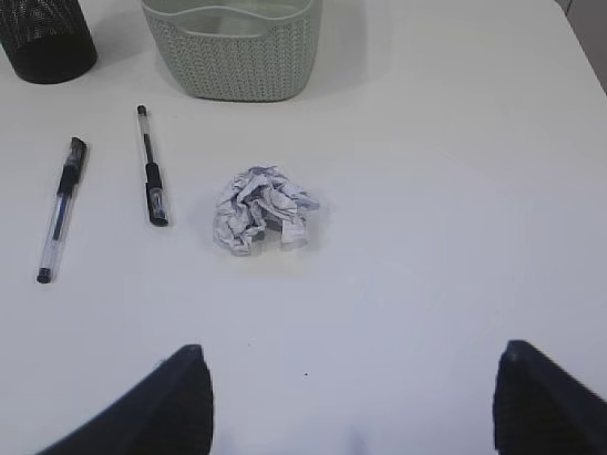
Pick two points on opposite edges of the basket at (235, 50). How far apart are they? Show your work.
Real size ≈ 13.8 cm
Edges: (160, 50), (316, 50)
Size in the image = 316 - 160 = 156 px
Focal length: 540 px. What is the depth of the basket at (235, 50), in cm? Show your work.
Depth = focal length * real size / size in the image = 540 * 13.8 / 156 = 47.8 cm
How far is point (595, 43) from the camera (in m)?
1.257
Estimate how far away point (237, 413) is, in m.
0.336
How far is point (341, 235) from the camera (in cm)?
42.5
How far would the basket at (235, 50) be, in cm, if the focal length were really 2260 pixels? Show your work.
Depth = focal length * real size / size in the image = 2260 * 13.8 / 156 = 199.9 cm
